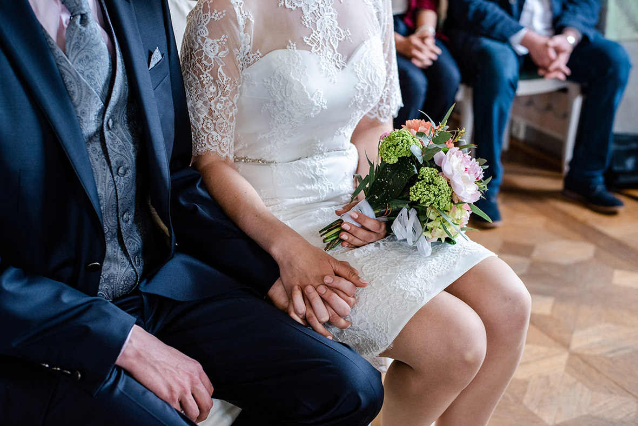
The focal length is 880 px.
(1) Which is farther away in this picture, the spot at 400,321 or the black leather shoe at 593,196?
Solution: the black leather shoe at 593,196
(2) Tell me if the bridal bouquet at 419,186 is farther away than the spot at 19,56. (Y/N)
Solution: Y
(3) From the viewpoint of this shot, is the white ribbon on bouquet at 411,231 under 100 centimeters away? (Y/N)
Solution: N
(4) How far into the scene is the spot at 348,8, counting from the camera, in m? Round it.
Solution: 1.87 meters
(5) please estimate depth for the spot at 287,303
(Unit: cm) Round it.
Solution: 163 centimeters
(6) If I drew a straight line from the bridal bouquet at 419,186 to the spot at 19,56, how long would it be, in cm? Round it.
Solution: 73 centimeters
